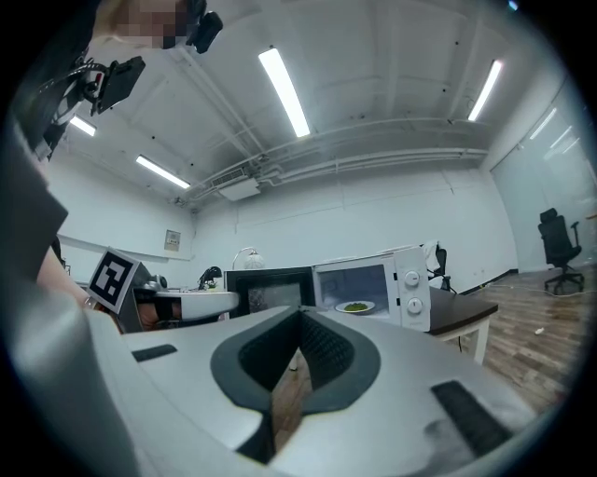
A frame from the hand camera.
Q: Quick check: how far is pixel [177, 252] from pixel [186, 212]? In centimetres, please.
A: 133.1 centimetres
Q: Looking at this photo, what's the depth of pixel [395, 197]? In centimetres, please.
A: 243.9 centimetres
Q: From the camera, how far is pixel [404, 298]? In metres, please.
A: 0.323 metres
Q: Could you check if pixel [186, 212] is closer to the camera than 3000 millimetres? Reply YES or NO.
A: NO
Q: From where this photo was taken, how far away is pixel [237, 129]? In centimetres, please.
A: 215.0 centimetres
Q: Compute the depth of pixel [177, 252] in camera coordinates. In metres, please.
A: 3.385 metres
